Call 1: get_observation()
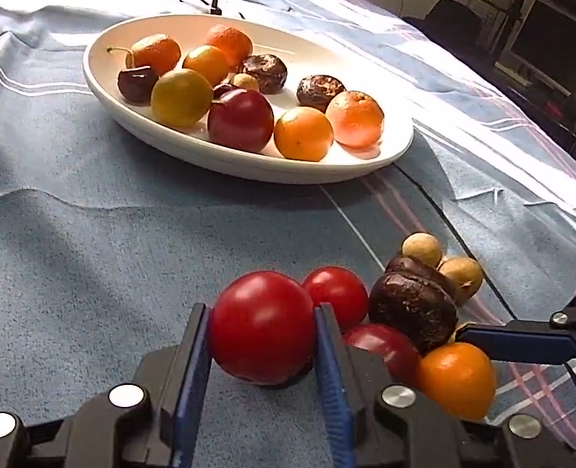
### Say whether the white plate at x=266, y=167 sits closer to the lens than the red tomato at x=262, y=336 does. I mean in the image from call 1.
No

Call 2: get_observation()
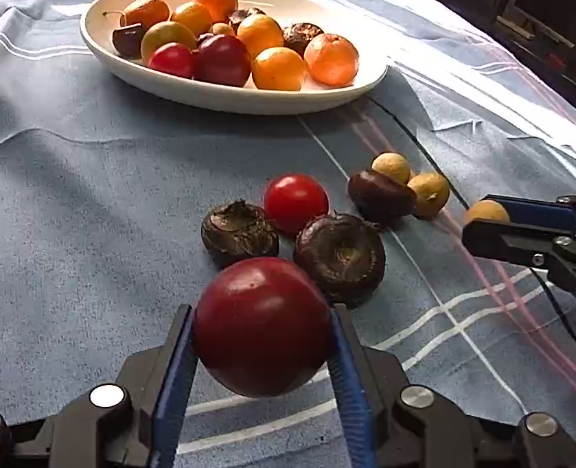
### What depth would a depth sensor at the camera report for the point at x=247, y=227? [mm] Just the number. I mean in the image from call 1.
229

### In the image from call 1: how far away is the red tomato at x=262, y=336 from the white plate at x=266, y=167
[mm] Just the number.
129

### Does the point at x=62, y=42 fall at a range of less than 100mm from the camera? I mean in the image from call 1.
No

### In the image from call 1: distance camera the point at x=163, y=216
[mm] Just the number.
214

